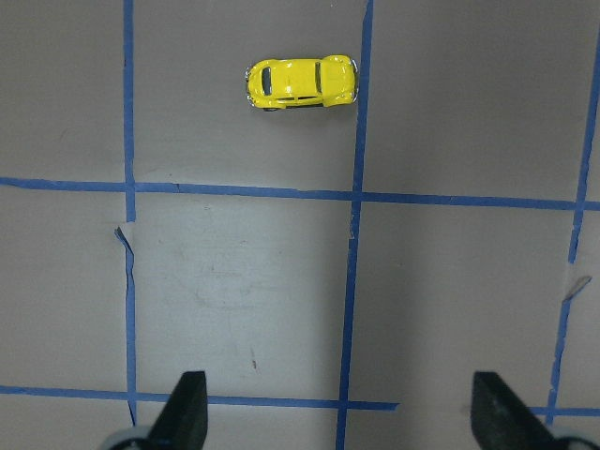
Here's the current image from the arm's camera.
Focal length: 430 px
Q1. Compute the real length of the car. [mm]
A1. 112

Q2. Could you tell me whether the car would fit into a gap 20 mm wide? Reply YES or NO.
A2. NO.

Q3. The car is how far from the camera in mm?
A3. 419

